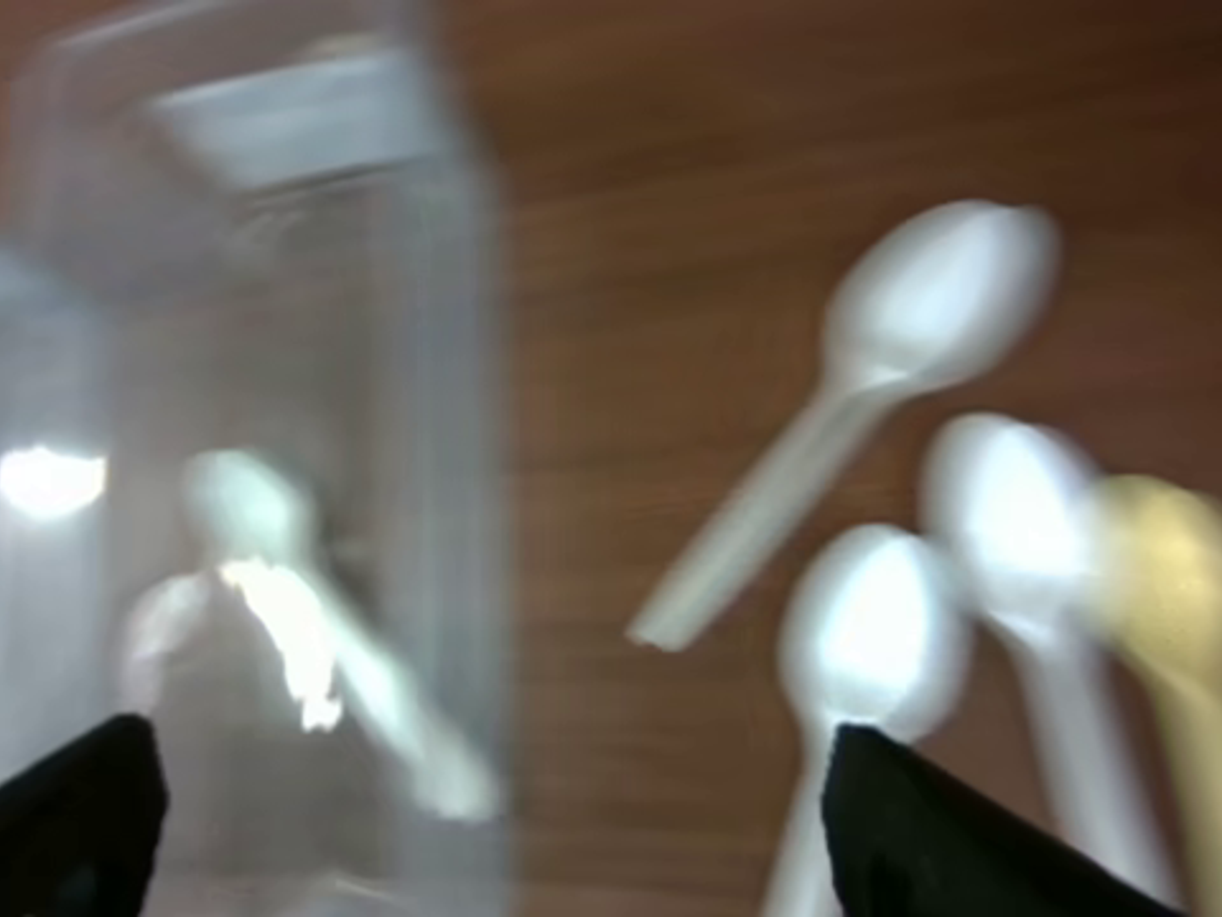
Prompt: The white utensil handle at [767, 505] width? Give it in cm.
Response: Roughly 2.1 centimeters.

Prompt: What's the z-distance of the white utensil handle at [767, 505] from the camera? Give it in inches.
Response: It's roughly 10.3 inches from the lens.

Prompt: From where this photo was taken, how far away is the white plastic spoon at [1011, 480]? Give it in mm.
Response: About 241 millimeters.

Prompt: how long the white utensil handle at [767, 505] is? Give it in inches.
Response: 4.0 inches end to end.

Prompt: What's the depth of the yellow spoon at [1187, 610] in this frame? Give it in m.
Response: The camera is 0.224 meters from the yellow spoon at [1187, 610].

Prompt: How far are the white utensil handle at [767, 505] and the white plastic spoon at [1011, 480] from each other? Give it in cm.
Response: About 6.9 centimeters apart.

